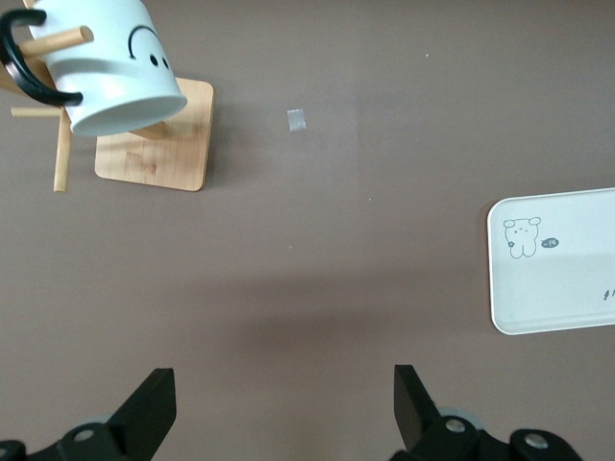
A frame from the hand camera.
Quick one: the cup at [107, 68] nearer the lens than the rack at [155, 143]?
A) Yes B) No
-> A)
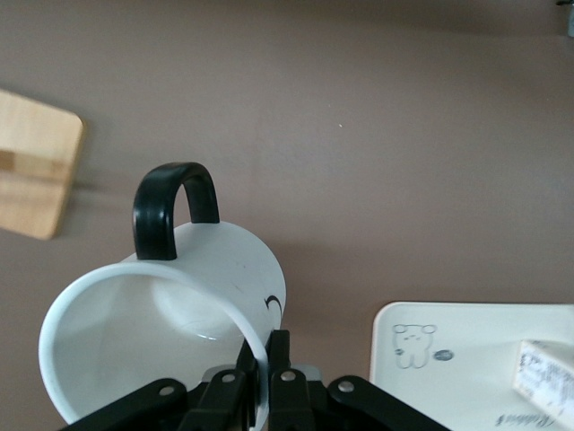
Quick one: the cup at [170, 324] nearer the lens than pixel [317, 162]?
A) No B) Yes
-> B)
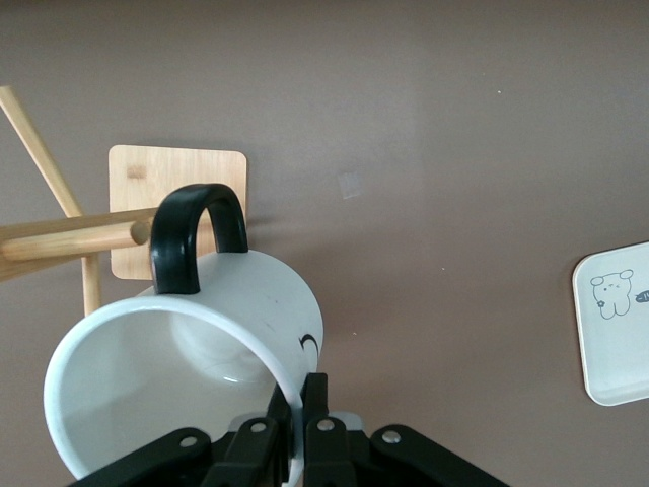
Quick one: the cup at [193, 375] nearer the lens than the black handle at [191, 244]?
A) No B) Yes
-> A)
